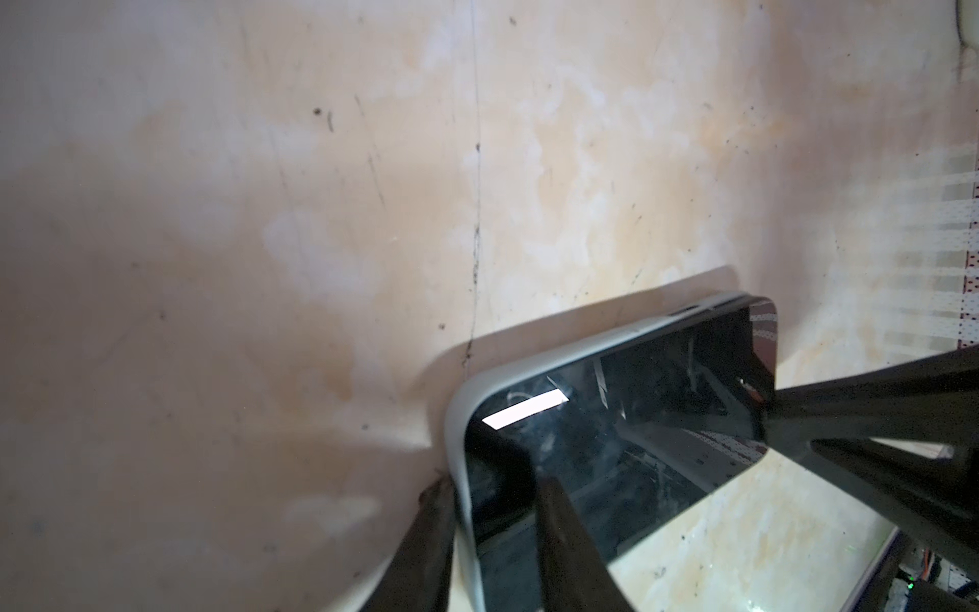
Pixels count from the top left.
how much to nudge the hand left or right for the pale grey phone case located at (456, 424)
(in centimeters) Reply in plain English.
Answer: Around 1.0 cm left.
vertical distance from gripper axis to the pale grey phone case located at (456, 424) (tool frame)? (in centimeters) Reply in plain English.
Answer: Go 2.3 cm up.
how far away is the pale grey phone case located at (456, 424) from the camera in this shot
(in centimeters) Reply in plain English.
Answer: Its depth is about 8.7 cm.
